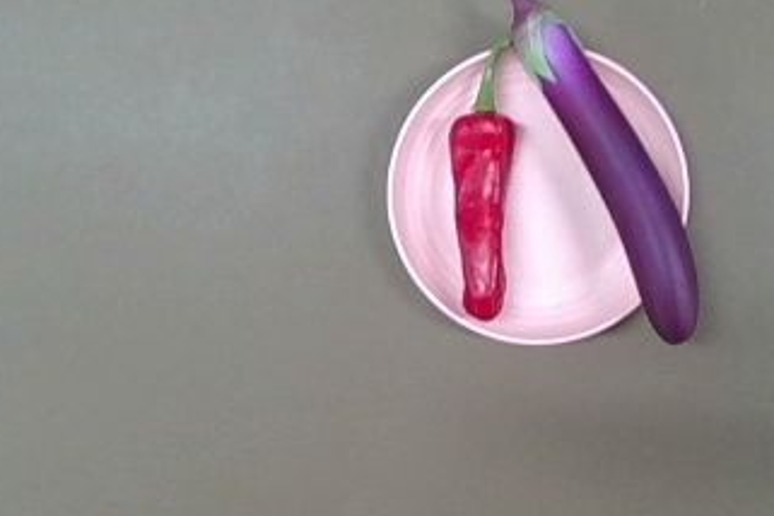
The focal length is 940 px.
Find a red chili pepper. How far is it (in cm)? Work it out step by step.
Location: (481, 138)
Opposite edges: (482, 83), (482, 319)
Size in the image = 319 - 83 = 236 px
True size: about 15.7 cm
Distance = focal length * true size / size in the image = 940 * 15.7 / 236 = 62.5 cm
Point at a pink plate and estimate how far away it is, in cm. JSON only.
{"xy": [567, 271], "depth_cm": 63.6}
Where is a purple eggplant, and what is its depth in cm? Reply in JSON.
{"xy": [647, 223], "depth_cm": 58.1}
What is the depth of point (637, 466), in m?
0.65
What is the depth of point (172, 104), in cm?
63.4
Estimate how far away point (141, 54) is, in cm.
63.2
